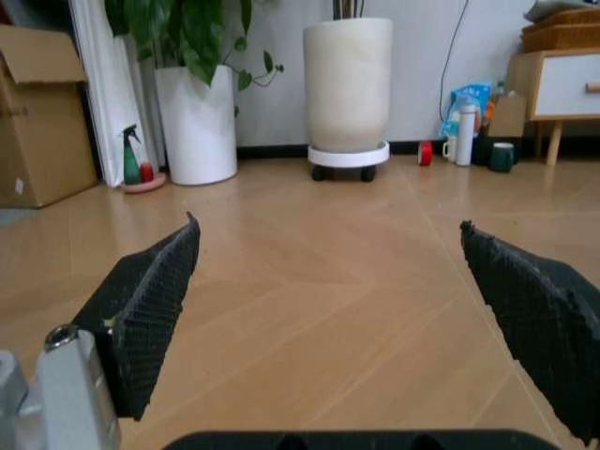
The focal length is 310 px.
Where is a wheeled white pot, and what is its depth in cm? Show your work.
Pixel: (197, 112)
Edges: (163, 127), (233, 122)
Size in pixels = √((233 - 163)² + (127 - 122)²) = 70 px
Physical size ≈ 33.7 cm
Distance from the camera = focal length × physical size / size in pixels = 310 × 33.7 / 70 = 149.2 cm
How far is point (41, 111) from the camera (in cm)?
133.3
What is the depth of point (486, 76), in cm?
165.2
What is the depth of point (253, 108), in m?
1.916
